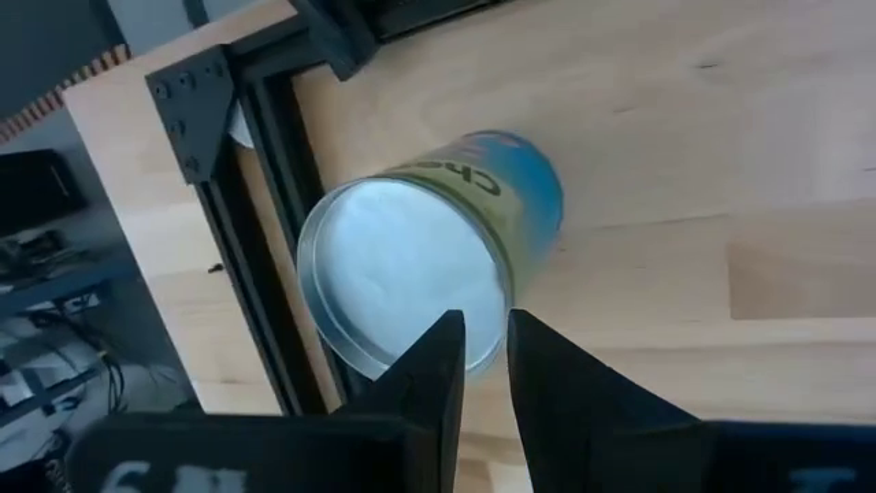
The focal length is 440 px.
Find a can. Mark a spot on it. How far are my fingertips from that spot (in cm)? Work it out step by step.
Where the fingertips would meet: at (483, 328), depth: about 11.0 cm
Can: at (427, 241), depth: about 12.3 cm
Ahead = object depth - fingertip depth = 12.3 - 11.0 = 1.3 cm
Right of the fingertips: about -1.4 cm
Down from the fingertips: about -2.2 cm
Total distance = sqrt(ahead^2 + right^2 + down^2) = sqrt(1.3^2 + (-1.4)^2 + (-2.2)^2) = 2.9 cm
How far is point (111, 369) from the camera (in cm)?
168.2
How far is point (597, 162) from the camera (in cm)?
18.5
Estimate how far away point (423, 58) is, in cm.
19.7
